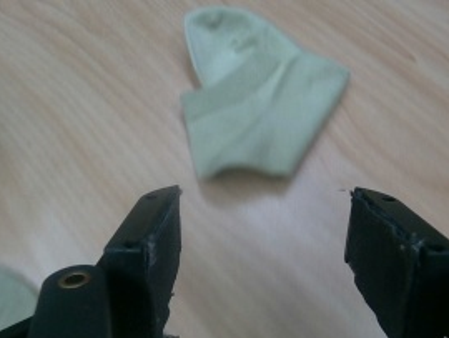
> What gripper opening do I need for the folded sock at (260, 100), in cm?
9.4
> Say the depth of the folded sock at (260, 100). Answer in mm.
222
